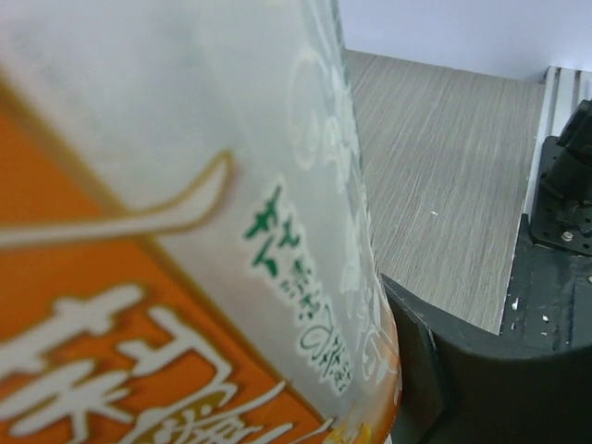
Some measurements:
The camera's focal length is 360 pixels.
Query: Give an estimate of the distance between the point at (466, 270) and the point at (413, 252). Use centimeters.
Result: 6.0cm
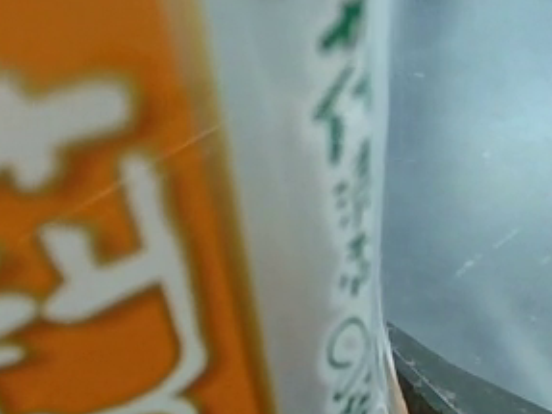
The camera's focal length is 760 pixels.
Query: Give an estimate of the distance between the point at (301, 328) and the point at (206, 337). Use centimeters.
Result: 1.0cm
